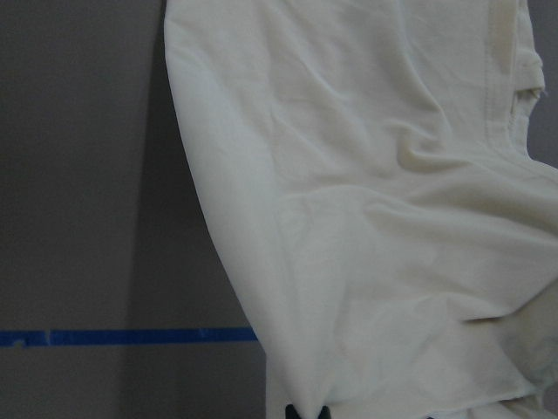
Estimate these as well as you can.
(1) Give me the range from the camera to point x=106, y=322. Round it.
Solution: 28 cm
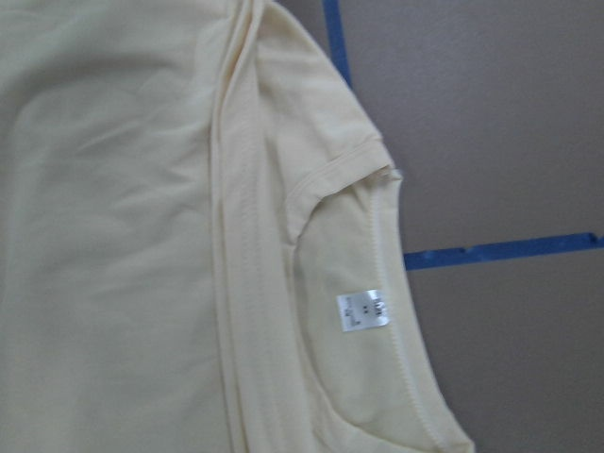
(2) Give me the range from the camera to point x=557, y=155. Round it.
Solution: 27 cm
